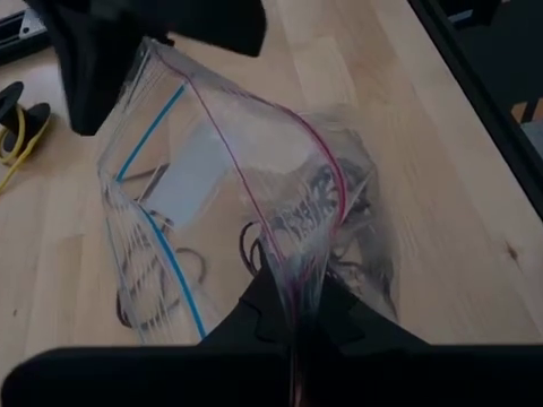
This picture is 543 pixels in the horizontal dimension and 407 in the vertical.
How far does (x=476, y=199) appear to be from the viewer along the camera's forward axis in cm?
24.4

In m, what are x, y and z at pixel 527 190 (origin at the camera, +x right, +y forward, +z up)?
(0.164, 0.239, 0.008)

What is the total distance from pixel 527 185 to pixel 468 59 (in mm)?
116

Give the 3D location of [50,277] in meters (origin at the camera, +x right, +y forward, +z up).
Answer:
(-0.185, 0.298, -0.062)

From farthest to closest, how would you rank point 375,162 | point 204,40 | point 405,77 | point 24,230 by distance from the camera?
point 24,230 > point 405,77 > point 375,162 > point 204,40

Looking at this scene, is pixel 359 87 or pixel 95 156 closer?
pixel 359 87

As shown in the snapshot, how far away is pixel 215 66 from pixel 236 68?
0.025 m

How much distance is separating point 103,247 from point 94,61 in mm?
162

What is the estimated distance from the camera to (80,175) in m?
0.343

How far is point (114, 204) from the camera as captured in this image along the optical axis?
0.314 metres

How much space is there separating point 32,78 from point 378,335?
0.523 m

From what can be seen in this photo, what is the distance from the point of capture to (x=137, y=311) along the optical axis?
0.866 ft

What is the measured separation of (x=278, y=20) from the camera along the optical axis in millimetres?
377

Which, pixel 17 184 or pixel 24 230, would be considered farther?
pixel 17 184

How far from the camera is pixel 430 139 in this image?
0.894ft

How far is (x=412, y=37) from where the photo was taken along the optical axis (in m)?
0.321

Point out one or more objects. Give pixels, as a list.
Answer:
- clear bag (233,193)

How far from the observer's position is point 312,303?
0.253 feet
